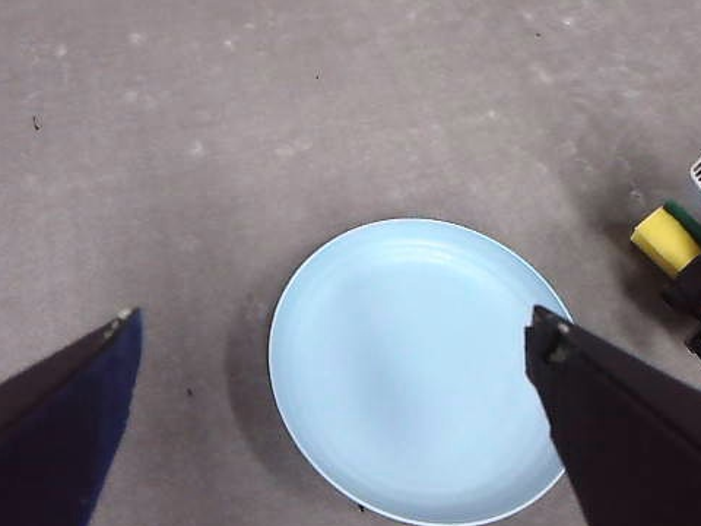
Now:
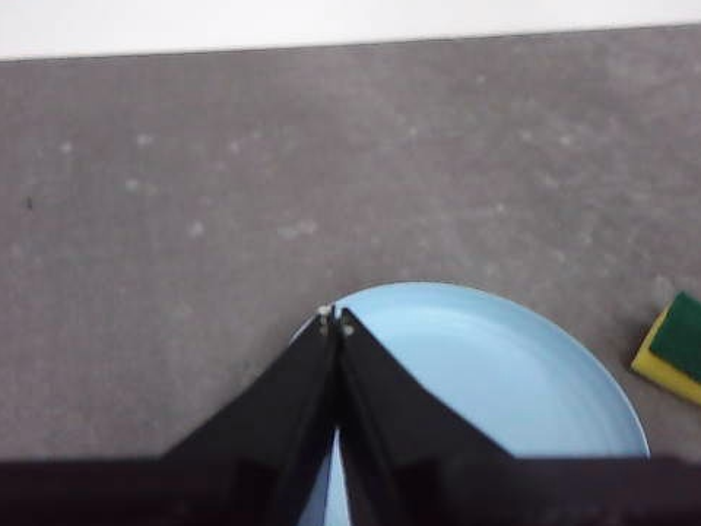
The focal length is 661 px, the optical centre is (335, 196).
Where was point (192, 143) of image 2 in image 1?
[186, 40]
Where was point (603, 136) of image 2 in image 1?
[609, 14]
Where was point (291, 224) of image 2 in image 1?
[287, 140]
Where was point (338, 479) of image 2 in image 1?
[328, 405]
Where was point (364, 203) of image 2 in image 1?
[358, 112]
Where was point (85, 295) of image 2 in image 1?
[101, 229]
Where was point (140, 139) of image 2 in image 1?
[134, 37]
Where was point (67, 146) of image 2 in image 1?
[62, 49]
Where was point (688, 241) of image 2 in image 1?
[670, 147]
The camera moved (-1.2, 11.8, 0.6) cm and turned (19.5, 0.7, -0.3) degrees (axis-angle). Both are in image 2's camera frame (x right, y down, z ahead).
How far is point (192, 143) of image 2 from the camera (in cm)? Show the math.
Same point in image 1: (186, 40)
Lens distortion: small
Without the rotation = (186, 40) rotated by (-19.5, -0.7, 0.3) degrees = (181, 267)
Parallax in y = 267 - 143 = 124 px
Pixels from centre = 267 - 196 = 71 px
Depth = (focal length * move down - pixels from centre * move ahead) / parallax = (661 * 11.8 - 71 * 0.6) / 124 = (7799.8 - 42.6) / 124 = 7757.2 / 124 = 62.6 cm
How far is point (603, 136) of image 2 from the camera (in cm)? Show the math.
Same point in image 1: (609, 14)
Lens distortion: small
Without the rotation = (609, 14) rotated by (-19.5, -0.7, 0.3) degrees = (591, 245)
Parallax in y = 245 - 136 = 109 px
Pixels from centre = 245 - 196 = 49 px
Depth = (focal length * move down - pixels from centre * move ahead) / parallax = (661 * 11.8 - 49 * 0.6) / 109 = (7799.8 - 29.4) / 109 = 7770.4 / 109 = 71.3 cm
